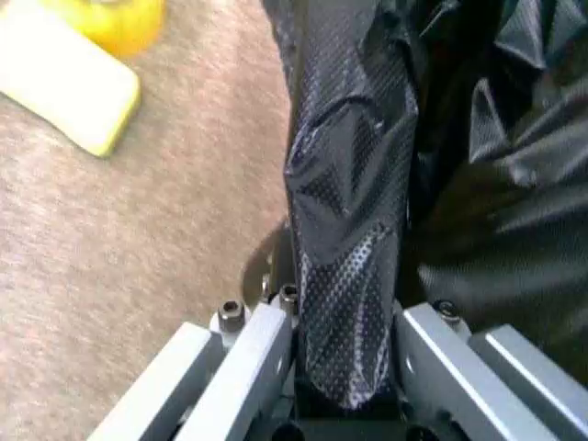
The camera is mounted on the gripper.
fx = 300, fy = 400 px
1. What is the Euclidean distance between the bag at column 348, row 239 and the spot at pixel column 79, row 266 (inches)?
Close to 10.5 in.
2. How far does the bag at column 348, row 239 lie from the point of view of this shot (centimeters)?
Roughly 8.7 cm.
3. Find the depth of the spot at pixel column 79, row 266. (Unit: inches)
Estimated at 10.2 in.
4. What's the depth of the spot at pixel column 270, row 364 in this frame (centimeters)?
Its depth is about 7.4 cm.
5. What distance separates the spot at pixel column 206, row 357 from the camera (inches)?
It's about 3.0 in away.
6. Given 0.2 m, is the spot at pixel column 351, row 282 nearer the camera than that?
yes
